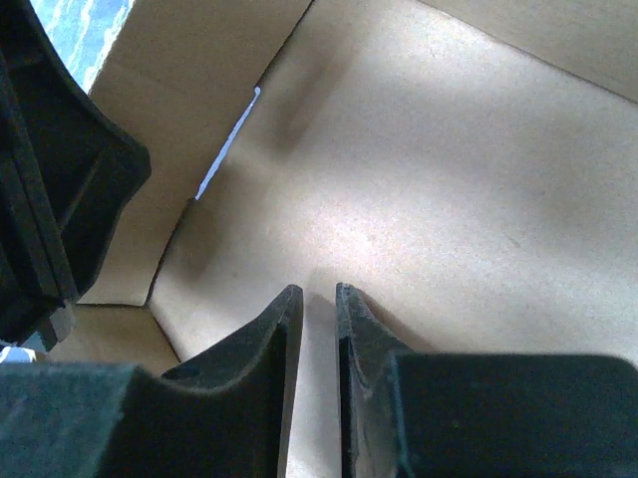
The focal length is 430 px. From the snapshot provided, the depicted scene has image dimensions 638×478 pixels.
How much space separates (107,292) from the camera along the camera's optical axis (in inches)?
7.74

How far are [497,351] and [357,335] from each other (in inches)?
2.16

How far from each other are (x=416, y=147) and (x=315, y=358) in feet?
0.272

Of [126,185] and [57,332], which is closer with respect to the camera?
[57,332]

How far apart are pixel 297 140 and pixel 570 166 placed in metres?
0.102

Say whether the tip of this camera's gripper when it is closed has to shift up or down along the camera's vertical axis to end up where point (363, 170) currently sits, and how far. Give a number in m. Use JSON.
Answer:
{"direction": "up", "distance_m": 0.044}

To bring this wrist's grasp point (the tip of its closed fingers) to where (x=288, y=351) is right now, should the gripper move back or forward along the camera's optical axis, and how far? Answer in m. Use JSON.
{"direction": "back", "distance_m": 0.041}

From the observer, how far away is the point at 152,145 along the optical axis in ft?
0.589

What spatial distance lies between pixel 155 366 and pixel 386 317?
0.340ft

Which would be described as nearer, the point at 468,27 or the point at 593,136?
the point at 593,136

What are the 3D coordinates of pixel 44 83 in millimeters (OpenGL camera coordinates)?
(-68, 38, -109)

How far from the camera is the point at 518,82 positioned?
0.133 meters

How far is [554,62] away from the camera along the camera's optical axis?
12.7 centimetres

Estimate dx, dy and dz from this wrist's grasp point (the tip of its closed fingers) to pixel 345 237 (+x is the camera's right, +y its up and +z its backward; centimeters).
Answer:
(1.1, 2.0, -0.9)

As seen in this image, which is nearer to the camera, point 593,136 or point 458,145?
point 593,136

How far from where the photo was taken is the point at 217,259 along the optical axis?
7.62 inches

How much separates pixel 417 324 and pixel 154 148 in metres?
0.126

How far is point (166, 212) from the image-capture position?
0.202 metres

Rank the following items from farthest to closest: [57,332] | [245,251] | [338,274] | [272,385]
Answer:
1. [245,251]
2. [338,274]
3. [57,332]
4. [272,385]

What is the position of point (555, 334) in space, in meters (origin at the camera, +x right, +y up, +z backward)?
(0.065, -0.026, -0.115)

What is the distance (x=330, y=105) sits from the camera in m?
0.173

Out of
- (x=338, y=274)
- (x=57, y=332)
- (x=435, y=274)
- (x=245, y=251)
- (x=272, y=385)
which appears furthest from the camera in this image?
(x=245, y=251)

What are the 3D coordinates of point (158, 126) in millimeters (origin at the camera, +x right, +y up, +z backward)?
(-65, 45, -177)

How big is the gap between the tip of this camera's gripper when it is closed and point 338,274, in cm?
1.3

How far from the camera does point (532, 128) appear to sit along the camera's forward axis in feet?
0.420

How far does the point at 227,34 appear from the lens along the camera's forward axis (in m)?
0.173

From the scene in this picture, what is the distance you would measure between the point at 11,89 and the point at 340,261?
0.105 metres
